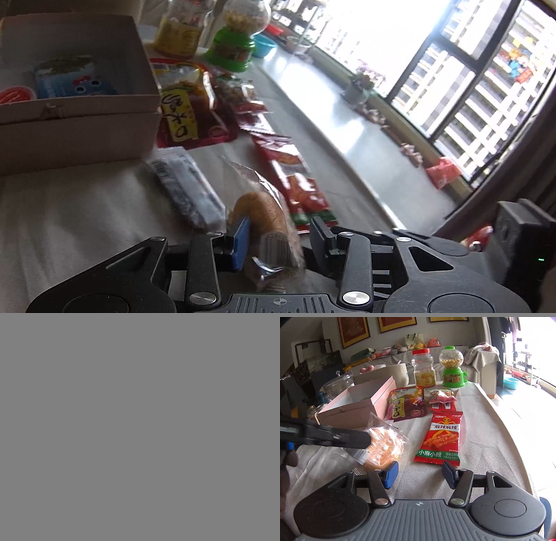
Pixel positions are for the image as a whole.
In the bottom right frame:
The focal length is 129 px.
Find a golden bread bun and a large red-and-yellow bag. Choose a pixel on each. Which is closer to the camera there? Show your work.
Golden bread bun: at (385, 448), depth ≈ 15.6 cm
Large red-and-yellow bag: at (406, 403), depth ≈ 30.9 cm
Comparison: 15.6 < 30.9
Closer: golden bread bun
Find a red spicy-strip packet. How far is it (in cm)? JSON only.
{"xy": [442, 437], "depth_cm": 20.3}
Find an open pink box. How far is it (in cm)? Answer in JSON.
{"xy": [357, 410], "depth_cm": 27.3}
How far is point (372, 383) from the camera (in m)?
0.423
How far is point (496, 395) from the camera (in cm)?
162.3
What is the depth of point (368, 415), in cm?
28.0
